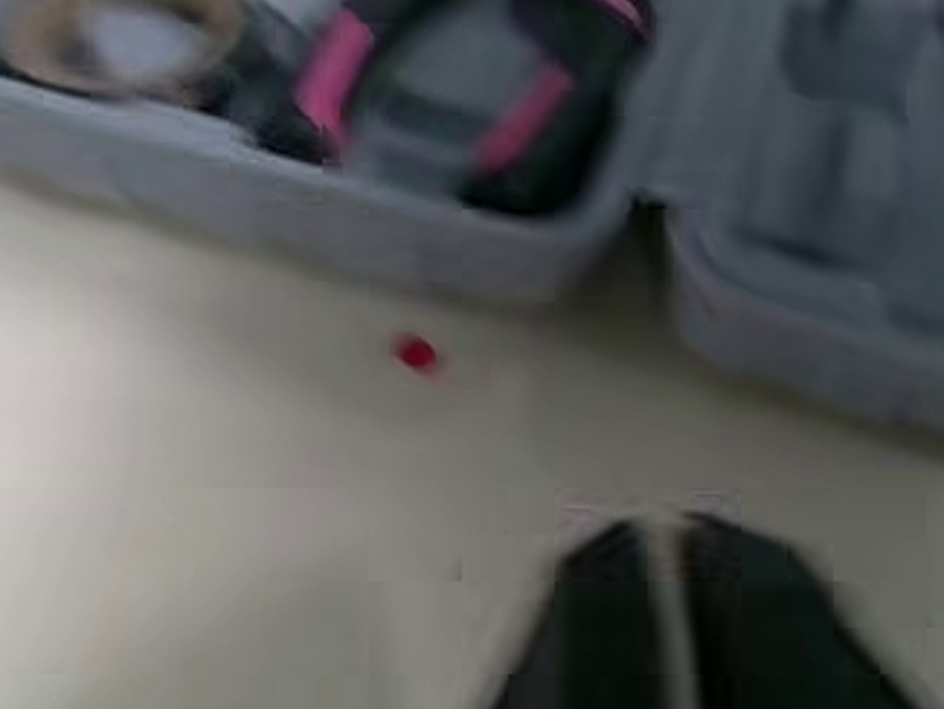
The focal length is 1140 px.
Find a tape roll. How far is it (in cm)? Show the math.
Location: (42, 36)
Opposite edges: (3, 14), (244, 35)
Apparent size = sqrt((244 - 3)^2 + (35 - 14)^2) = 242 px
Real size ≈ 4.4 cm
Distance = focal length * real size / apparent size = 1140 * 4.4 / 242 = 20.7 cm
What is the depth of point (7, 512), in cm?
15.2
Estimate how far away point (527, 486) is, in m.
0.165
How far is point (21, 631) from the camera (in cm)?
14.4
